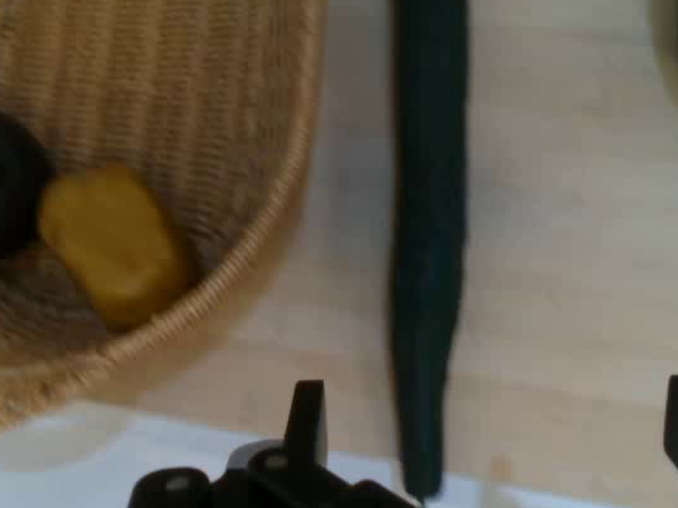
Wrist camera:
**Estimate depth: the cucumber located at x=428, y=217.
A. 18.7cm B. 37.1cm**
B

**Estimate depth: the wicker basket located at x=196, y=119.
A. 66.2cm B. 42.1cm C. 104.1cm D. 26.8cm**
B

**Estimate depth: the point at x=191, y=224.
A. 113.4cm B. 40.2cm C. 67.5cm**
B

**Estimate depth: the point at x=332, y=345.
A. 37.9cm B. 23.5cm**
A

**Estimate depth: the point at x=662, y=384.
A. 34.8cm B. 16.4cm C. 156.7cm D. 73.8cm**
A

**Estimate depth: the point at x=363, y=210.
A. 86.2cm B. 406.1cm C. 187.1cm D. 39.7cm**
D

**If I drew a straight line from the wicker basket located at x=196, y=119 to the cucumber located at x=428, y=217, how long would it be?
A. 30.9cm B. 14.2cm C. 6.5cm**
B

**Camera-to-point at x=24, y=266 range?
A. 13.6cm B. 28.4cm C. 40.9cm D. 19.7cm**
C

